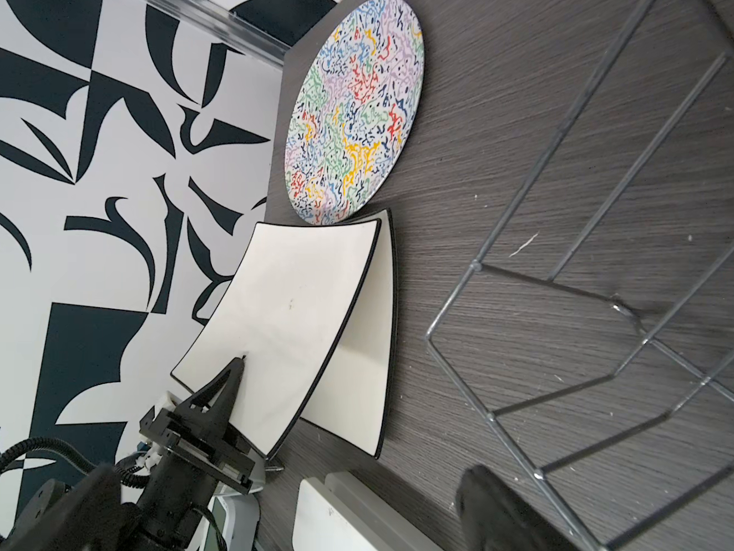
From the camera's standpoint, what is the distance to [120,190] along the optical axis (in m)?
0.513

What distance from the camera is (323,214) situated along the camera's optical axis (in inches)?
18.56

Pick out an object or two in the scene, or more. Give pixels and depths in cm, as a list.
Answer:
- white square plate (290, 309): 38.6 cm

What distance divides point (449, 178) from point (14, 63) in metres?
0.580

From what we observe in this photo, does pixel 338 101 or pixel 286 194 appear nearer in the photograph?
pixel 338 101

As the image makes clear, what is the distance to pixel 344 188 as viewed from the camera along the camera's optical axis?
1.481 feet

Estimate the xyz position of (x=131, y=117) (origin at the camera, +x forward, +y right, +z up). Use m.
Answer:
(0.520, -0.369, 0.233)

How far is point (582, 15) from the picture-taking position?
289mm

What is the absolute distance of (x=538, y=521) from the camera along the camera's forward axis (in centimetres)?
8.1

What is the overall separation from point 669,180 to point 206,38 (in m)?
0.656

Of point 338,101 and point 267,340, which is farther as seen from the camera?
point 338,101

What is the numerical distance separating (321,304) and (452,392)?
0.135 meters

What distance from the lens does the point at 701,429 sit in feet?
0.730

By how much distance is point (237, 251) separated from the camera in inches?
25.67

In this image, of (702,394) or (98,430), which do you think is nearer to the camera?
(702,394)

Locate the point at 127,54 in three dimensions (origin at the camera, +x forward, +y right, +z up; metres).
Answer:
(0.514, -0.372, 0.323)

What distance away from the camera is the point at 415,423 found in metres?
0.341

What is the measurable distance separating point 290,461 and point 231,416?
0.549 ft
